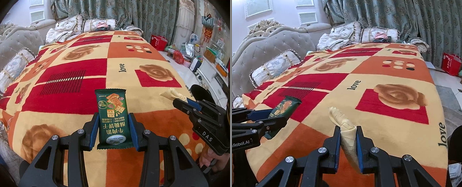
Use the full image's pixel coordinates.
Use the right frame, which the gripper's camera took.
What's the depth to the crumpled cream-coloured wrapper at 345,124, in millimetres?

It's about 115 millimetres away.

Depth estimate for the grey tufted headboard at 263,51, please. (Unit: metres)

Estimated at 0.940 metres.

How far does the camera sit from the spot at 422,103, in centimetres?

Depth: 20.7 centimetres.

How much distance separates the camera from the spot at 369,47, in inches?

32.4 inches from the camera.

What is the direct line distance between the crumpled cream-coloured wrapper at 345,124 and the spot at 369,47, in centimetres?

About 84.4 centimetres, straight-line.

